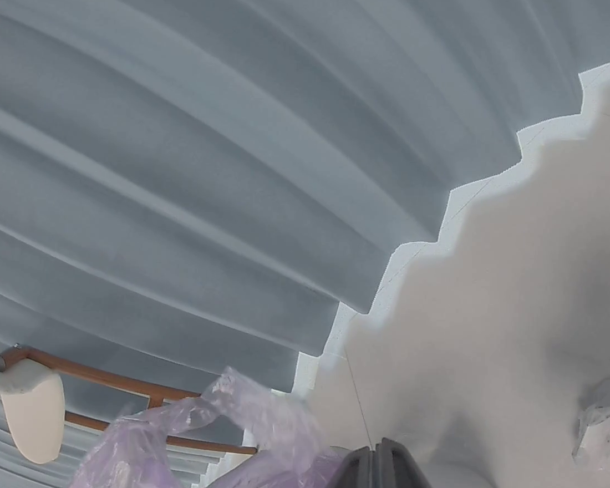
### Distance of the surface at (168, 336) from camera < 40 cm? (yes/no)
No

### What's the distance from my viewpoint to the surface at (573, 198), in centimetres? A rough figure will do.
34

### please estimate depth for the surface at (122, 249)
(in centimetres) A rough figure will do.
54

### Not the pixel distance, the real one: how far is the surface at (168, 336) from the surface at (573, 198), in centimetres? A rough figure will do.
85

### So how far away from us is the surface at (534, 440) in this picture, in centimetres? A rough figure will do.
23

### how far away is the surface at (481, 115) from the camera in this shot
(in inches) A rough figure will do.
18

